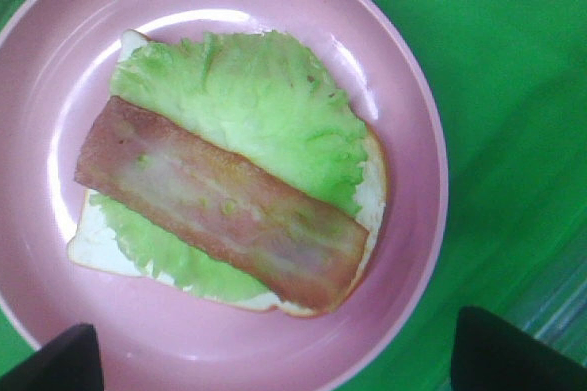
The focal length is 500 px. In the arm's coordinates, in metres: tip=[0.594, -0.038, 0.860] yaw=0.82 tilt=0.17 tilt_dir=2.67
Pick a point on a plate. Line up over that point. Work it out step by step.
Plate: at (188, 359)
Where the gripper would land: (272, 249)
Gap right in the picture ≈ -0.040 m
Gap up in the picture ≈ -0.062 m
Picture right, in the arm's axes = (cos(yaw), sin(yaw)) = (cos(0.82), sin(0.82)) = (0.682, 0.731)
Picture up, in the arm's axes = (-sin(yaw), cos(yaw)) = (-0.731, 0.682)
Move = gap right × picture right + gap up × picture up = -0.040 × (0.682, 0.731) + (-0.062) × (-0.731, 0.682) = (0.018, -0.072) m
Target = tip + move = (0.594, -0.038) + (0.018, -0.072) = (0.612, -0.110) m
Distance to move = √(0.018² + (-0.072)²) = 0.074 m
Lined up already (within 0.02 m)? 0.074 ≥ 0.02, so no
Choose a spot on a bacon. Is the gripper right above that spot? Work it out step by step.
Bacon: at (197, 189)
Where the gripper would land: (272, 249)
Gap right in the picture ≈ -0.032 m
Gap up in the picture ≈ 0.024 m
Picture right, in the arm's axes = (cos(yaw), sin(yaw)) = (cos(0.82), sin(0.82)) = (0.682, 0.731)
Picture up, in the arm's axes = (-sin(yaw), cos(yaw)) = (-0.731, 0.682)
Move = gap right × picture right + gap up × picture up = -0.032 × (0.682, 0.731) + 0.024 × (-0.731, 0.682) = (-0.039, -0.007) m
Target = tip + move = (0.594, -0.038) + (-0.039, -0.007) = (0.555, -0.045) m
Distance to move = √((-0.039)² + (-0.007)²) = 0.040 m
Lined up (within 0.02 m)? 0.040 ≥ 0.02, so no
